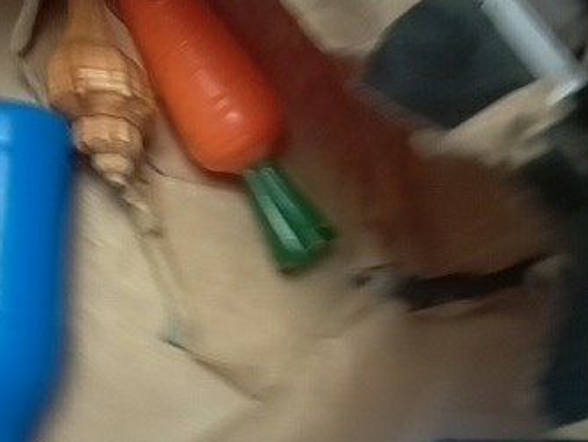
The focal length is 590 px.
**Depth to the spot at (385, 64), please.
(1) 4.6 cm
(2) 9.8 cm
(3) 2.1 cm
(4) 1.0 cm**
2

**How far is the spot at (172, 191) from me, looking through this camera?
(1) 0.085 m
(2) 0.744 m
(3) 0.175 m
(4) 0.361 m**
3

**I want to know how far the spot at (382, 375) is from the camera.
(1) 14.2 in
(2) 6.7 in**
2

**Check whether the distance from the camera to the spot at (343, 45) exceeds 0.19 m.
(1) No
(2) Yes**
1

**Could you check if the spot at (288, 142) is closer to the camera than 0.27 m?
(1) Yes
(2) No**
1

